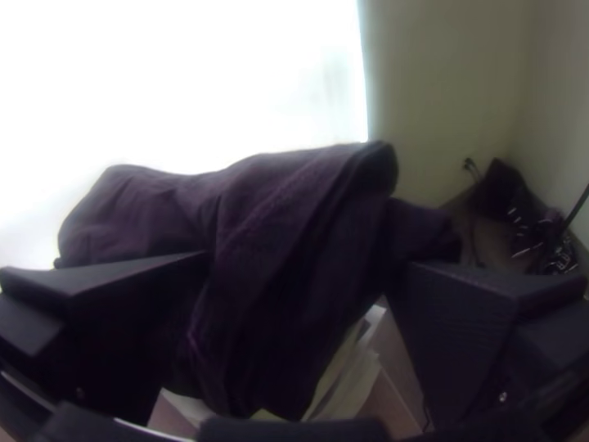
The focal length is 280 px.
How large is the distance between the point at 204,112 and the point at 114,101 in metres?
0.200

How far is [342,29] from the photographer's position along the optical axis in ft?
1.632

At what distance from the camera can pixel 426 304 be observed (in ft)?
0.247

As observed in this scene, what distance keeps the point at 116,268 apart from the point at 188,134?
1.841 ft

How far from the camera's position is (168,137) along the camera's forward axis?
0.541m

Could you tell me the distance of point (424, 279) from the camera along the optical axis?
7.6 centimetres

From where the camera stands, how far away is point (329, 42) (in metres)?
0.513

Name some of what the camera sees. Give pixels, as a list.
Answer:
- bunched dark cloth (286,222)

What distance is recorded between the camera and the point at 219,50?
0.456 metres

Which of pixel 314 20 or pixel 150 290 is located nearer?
pixel 150 290

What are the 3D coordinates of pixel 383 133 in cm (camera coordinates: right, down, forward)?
(25.4, -24.6, 74.6)

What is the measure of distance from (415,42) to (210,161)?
23.65 inches

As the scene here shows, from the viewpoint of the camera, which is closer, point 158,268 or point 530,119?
point 158,268

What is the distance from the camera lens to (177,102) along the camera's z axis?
498 millimetres

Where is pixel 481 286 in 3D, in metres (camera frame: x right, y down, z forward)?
(0.041, 0.016, 0.051)

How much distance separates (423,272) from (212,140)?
0.589m

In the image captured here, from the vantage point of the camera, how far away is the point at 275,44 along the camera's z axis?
483mm

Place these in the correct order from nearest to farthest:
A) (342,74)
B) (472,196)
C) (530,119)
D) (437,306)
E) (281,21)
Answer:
(437,306) < (281,21) < (342,74) < (530,119) < (472,196)
